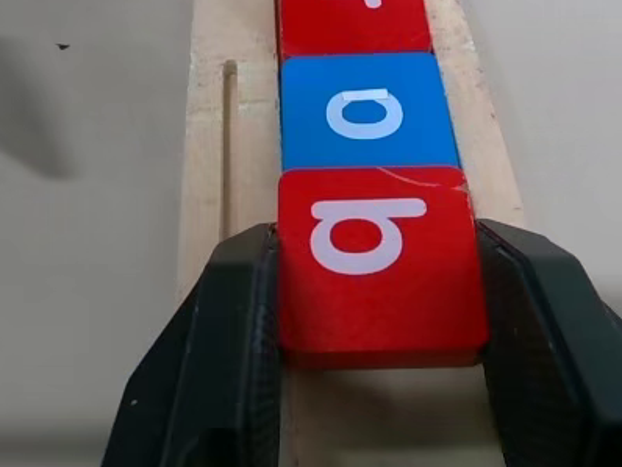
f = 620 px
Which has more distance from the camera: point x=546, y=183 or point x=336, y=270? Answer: point x=546, y=183
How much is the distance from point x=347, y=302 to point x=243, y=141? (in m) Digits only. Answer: 0.044
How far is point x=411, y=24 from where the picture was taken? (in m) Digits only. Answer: 0.125
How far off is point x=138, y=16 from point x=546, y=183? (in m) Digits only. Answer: 0.100
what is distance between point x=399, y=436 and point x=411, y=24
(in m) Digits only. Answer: 0.080
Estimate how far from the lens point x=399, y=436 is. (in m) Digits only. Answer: 0.093
